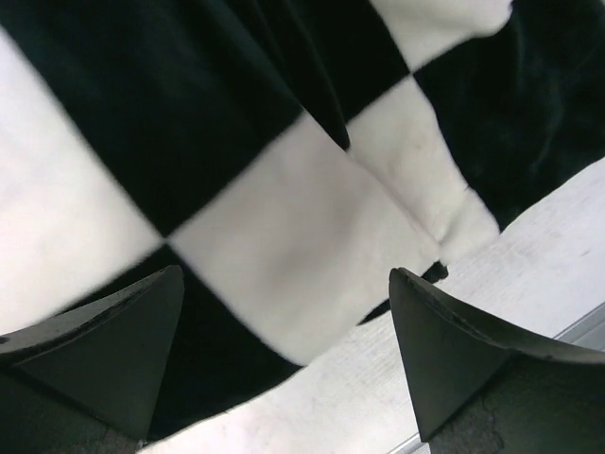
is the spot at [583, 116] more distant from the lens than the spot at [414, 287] yes
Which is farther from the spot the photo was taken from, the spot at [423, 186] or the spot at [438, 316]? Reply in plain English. Seen from the camera, of the spot at [423, 186] and the spot at [438, 316] the further one is the spot at [423, 186].
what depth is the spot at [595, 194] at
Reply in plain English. From the lens, the spot at [595, 194] is about 11.2 in away.
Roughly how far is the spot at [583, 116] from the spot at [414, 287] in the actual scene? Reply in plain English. In the real scene, the spot at [583, 116] and the spot at [414, 287] are separated by 9.3 in, point to point.
